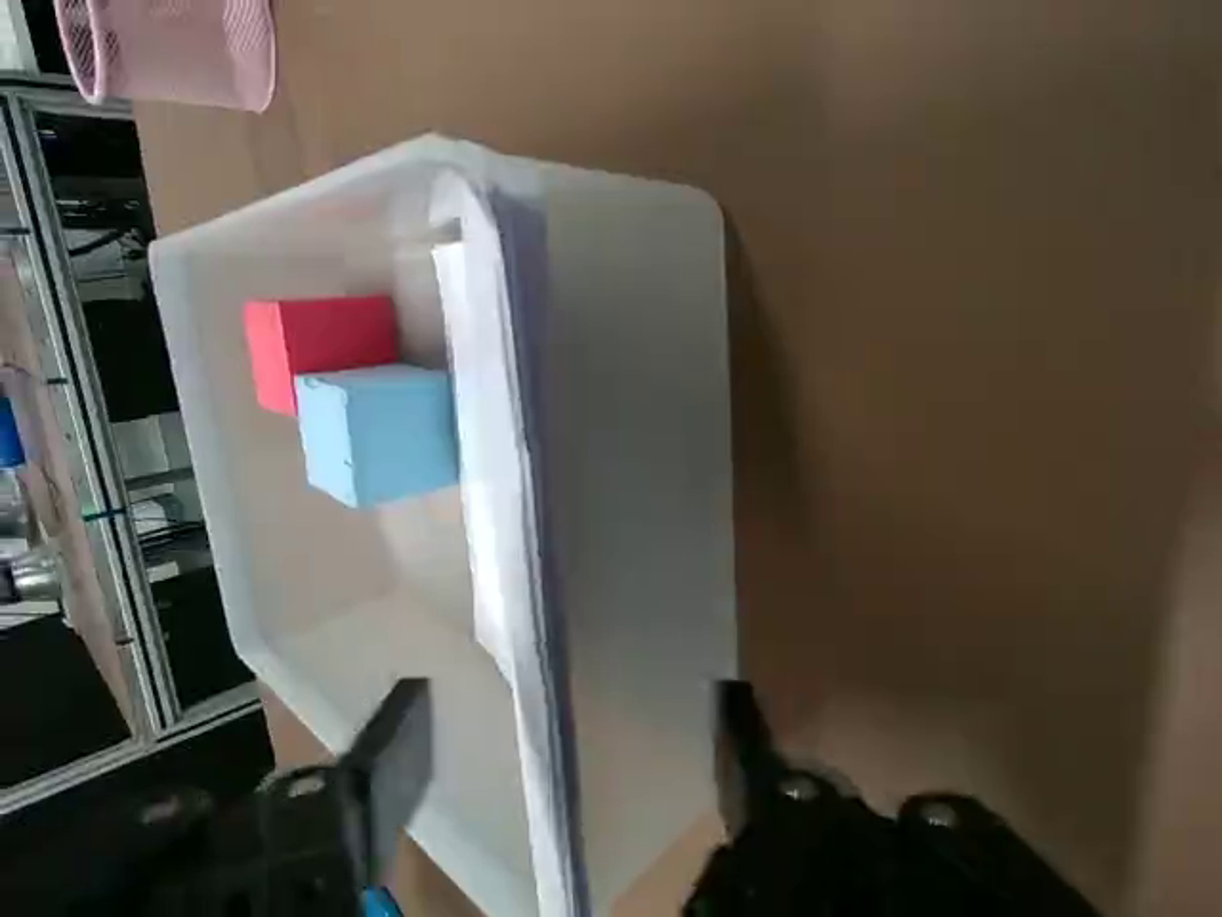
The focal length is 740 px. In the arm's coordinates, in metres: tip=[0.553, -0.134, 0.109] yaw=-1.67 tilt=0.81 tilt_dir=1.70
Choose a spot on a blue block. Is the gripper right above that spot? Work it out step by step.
Blue block: pixel (382, 432)
Spot straight below the gripper: (847, 560)
Offset right in the image ≈ -0.226 m
Offset up in the image ≈ 0.008 m
Image right, in the arm's axes = (cos(yaw), sin(yaw)) = (cos(-1.67), sin(-1.67)) = (-0.099, -0.995)
Image up, in the arm's axes = (-sin(yaw), cos(yaw)) = (0.995, -0.099)
Move = offset right × image right + offset up × image up = -0.226 × (-0.099, -0.995) + 0.008 × (0.995, -0.099) = (0.030, 0.224) m
Goal = tip + move = (0.553, -0.134) + (0.030, 0.224) = (0.583, 0.090) m
Length of the move = √(0.030² + 0.224²) = 0.226 m
Lined up (within 0.02 m)? 0.226 ≥ 0.02, so no
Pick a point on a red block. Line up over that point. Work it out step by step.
Red block: pixel (316, 341)
Spot straight below the gripper: (847, 560)
Offset right in the image ≈ -0.290 m
Offset up in the image ≈ 0.047 m
Image right, in the arm's axes = (cos(yaw), sin(yaw)) = (cos(-1.67), sin(-1.67)) = (-0.099, -0.995)
Image up, in the arm's axes = (-sin(yaw), cos(yaw)) = (0.995, -0.099)
Move = offset right × image right + offset up × image up = -0.290 × (-0.099, -0.995) + 0.047 × (0.995, -0.099) = (0.075, 0.284) m
Goal = tip + move = (0.553, -0.134) + (0.075, 0.284) = (0.628, 0.150) m
Length of the move = √(0.075² + 0.284²) = 0.294 m
Lined up before the move (within 0.02 m)? 0.294 ≥ 0.02, so no
